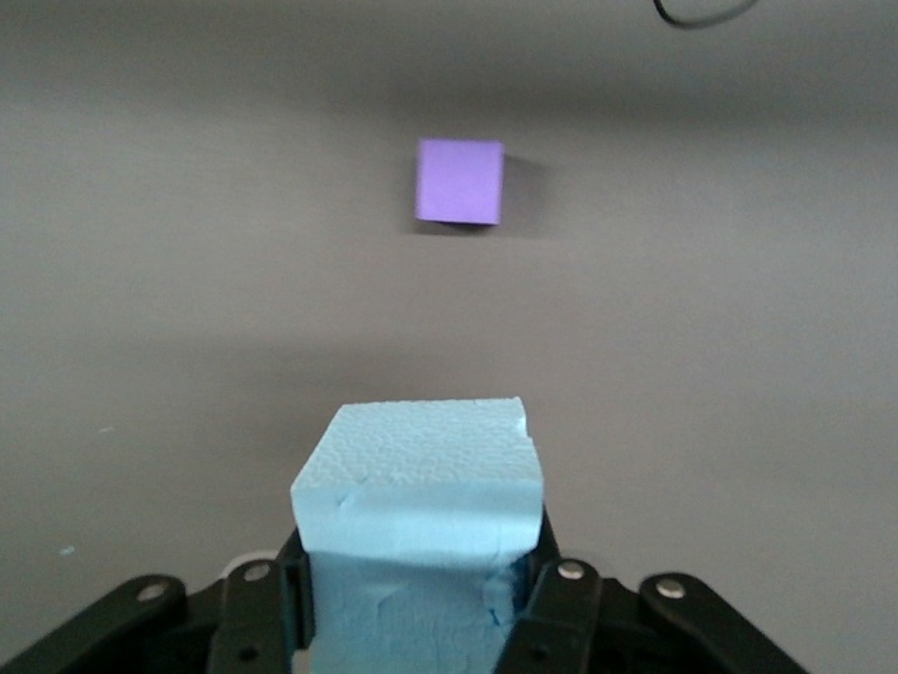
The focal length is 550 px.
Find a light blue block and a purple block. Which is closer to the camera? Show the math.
Light blue block: at (416, 494), depth ≈ 12.6 cm
Purple block: at (459, 172), depth ≈ 40.2 cm
Depths: 12.6 < 40.2
Answer: light blue block
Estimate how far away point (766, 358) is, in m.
0.468
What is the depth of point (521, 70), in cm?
43.8
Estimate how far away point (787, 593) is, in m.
0.510
